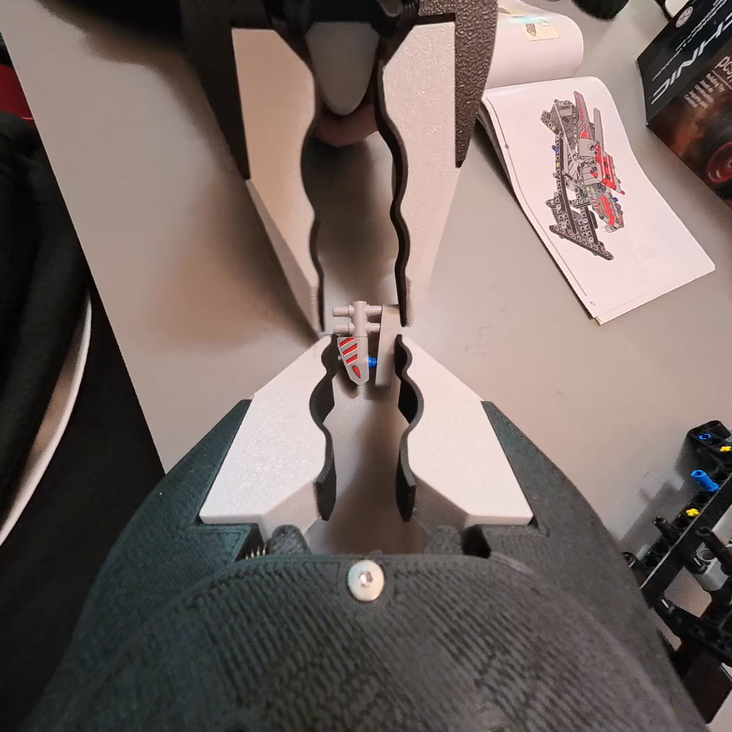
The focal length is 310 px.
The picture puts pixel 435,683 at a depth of 4.0 cm.
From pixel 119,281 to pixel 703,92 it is 41.4 cm.
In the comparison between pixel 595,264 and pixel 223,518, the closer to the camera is pixel 223,518.
